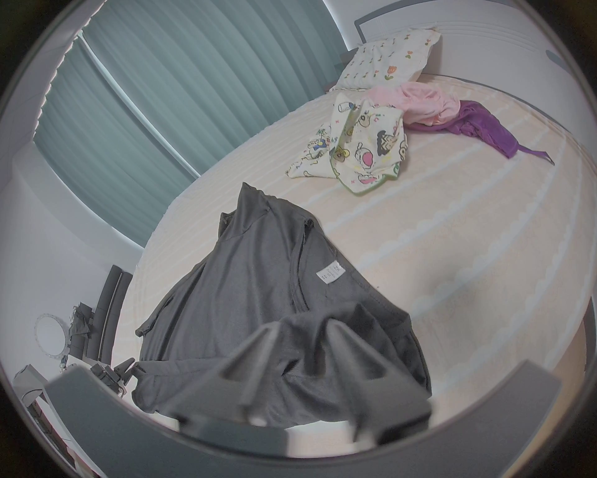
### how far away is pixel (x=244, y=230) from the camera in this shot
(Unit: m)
Its depth is about 0.334 m.

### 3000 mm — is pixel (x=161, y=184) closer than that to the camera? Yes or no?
yes

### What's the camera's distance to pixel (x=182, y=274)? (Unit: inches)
15.2 in or so.

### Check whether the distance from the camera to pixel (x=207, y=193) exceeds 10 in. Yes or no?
yes

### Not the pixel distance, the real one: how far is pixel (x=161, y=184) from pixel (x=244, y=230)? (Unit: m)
Roughly 1.783 m.

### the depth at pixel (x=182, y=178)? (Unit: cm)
It's 138.9 cm away.

